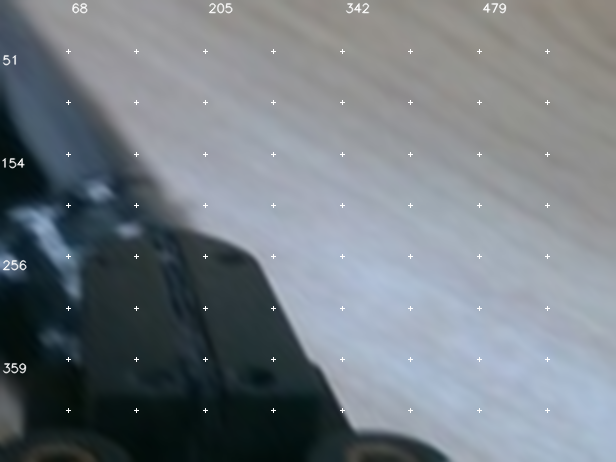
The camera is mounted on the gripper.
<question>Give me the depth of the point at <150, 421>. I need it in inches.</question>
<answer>3.1in</answer>
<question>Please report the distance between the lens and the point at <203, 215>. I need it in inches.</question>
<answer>6.6in</answer>
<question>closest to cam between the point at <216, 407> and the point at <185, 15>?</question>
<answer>The point at <216, 407></answer>
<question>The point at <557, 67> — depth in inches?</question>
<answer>7.1in</answer>
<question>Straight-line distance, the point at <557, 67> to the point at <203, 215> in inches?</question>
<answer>2.7in</answer>
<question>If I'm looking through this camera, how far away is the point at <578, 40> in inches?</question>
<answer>7.2in</answer>
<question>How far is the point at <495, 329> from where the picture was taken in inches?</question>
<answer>6.6in</answer>
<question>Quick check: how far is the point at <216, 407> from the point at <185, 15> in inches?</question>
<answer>4.5in</answer>
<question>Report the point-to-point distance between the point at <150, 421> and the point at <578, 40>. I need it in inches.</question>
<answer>5.1in</answer>
